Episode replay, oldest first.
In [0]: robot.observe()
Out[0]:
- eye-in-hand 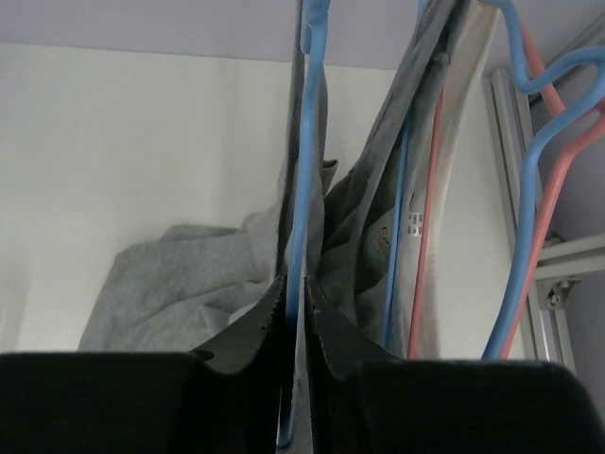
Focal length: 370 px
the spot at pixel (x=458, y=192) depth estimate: 21.9 inches
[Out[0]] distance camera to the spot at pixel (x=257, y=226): 19.0 inches
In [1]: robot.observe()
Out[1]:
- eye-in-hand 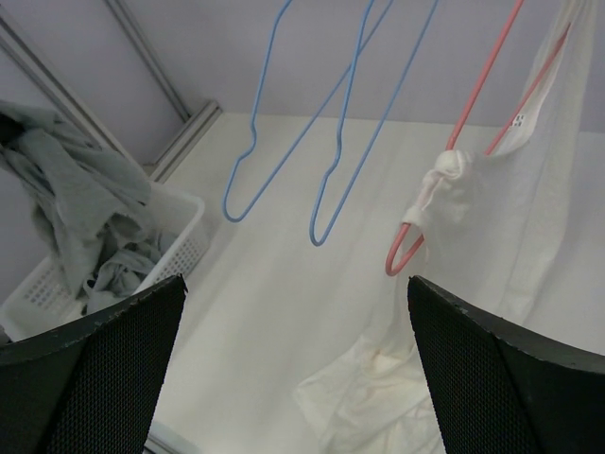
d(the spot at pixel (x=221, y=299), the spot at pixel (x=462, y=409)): 23.1 inches
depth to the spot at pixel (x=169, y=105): 41.1 inches
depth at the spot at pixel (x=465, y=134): 28.4 inches
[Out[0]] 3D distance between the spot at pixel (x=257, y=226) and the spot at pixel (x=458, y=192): 12.1 inches
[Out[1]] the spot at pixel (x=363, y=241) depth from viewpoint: 25.2 inches
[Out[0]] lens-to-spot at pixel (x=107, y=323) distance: 18.2 inches
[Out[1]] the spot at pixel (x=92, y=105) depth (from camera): 33.6 inches
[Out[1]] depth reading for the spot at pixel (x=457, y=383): 4.1 inches
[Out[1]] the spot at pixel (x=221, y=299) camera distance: 25.7 inches
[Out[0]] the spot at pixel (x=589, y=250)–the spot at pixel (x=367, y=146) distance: 12.0 inches
